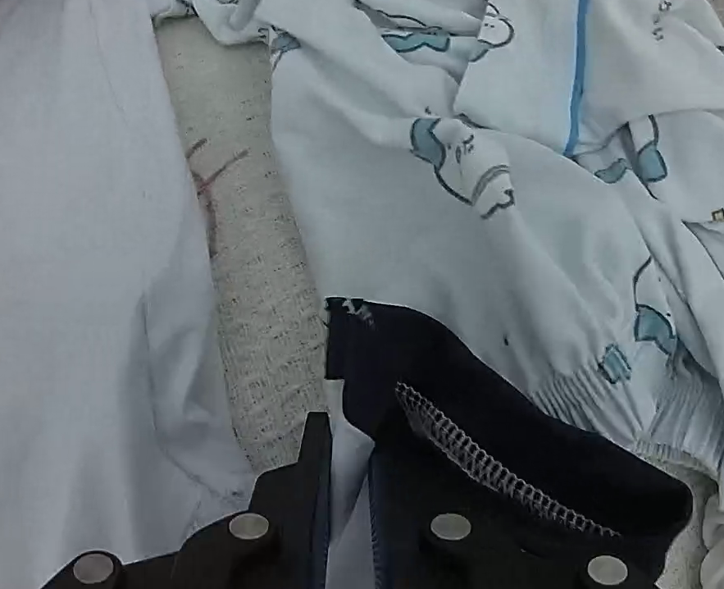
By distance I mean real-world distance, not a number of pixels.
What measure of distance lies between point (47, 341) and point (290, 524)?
0.363ft

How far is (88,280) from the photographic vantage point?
0.478ft

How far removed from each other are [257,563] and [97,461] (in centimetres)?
8.7

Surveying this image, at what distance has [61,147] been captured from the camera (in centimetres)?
15.9

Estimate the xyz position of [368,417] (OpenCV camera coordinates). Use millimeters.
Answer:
(2, 29, 117)

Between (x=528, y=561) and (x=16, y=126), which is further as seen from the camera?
(x=16, y=126)

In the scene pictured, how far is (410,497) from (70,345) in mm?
116

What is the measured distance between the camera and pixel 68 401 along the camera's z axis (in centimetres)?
13.7

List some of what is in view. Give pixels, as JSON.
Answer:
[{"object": "dark navy cloth", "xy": [480, 440]}]

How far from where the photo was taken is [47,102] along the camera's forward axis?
161 mm

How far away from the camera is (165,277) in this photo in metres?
0.144

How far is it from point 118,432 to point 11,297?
6.6 centimetres

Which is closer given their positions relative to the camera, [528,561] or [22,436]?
[528,561]

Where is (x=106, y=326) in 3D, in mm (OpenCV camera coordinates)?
(-79, 10, 141)

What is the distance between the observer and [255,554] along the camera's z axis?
73 millimetres

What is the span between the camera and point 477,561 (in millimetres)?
71

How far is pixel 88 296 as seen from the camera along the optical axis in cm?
14.4
